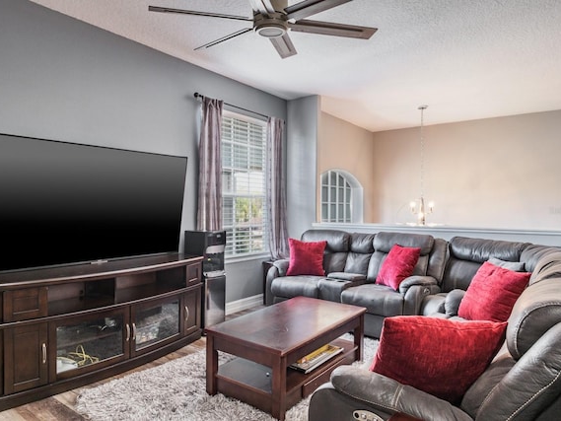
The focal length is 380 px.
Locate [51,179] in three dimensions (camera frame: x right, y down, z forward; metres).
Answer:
(-1.78, -0.24, 2.91)

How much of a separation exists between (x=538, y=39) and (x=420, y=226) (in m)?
2.24

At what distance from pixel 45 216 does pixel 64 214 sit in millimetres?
139

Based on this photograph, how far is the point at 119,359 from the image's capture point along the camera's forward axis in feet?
9.79

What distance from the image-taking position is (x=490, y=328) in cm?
147

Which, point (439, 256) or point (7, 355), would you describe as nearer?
point (7, 355)

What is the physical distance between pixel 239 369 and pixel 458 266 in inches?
102

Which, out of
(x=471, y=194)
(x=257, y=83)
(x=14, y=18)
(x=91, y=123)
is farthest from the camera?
(x=471, y=194)

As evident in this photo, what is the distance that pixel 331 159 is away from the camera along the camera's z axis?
6.58 m

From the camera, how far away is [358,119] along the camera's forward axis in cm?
696

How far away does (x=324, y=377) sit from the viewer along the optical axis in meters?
2.68

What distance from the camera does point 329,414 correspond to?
1518mm

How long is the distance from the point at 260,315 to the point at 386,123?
17.9 ft

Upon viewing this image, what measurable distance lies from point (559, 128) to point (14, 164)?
734 centimetres

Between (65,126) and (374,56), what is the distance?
3102 mm

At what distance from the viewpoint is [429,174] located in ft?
24.4

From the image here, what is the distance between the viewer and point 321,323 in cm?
277

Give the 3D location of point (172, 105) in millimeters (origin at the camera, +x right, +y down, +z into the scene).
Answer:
(-1192, -1159, 4128)

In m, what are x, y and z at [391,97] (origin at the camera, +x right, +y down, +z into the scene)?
(1.62, -1.65, 5.56)

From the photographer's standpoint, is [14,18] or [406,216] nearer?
[14,18]

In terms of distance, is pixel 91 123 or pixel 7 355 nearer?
pixel 7 355

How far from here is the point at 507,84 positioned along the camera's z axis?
4946mm

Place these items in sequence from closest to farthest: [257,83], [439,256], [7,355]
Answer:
[7,355] < [439,256] < [257,83]
